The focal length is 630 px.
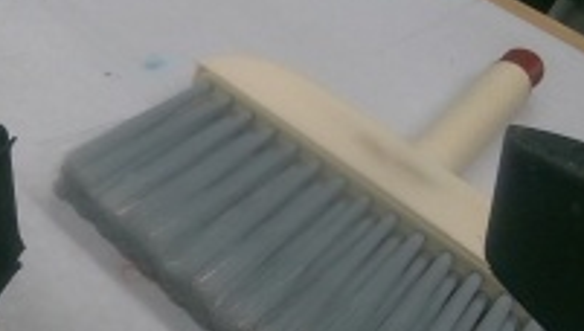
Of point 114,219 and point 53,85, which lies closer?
point 114,219

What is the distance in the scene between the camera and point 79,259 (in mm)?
168

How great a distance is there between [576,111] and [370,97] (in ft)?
0.417

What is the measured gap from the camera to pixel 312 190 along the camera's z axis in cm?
20.0

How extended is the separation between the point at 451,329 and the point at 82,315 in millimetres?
97

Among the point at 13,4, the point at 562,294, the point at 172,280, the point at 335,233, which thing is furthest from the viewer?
the point at 13,4

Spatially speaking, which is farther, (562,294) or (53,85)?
(53,85)

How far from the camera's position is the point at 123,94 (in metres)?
0.229

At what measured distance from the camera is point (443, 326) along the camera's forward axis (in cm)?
17.6

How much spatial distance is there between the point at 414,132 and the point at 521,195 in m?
0.186

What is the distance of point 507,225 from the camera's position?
0.098m

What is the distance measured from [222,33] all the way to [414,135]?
0.096 meters

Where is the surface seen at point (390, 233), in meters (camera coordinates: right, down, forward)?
(0.029, 0.020, 0.197)

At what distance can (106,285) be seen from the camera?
6.51 inches

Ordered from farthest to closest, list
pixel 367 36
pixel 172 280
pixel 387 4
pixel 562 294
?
pixel 387 4 > pixel 367 36 > pixel 172 280 > pixel 562 294

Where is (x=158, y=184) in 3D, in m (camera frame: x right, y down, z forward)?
(-0.039, 0.005, 0.179)

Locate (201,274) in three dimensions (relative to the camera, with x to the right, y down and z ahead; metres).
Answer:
(-0.024, 0.028, 0.164)

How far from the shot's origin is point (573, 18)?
1.600 m

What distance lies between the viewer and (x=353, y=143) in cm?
21.3

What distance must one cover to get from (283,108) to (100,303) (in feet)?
0.295

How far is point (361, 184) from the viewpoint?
20.2 centimetres

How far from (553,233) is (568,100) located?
0.292 meters
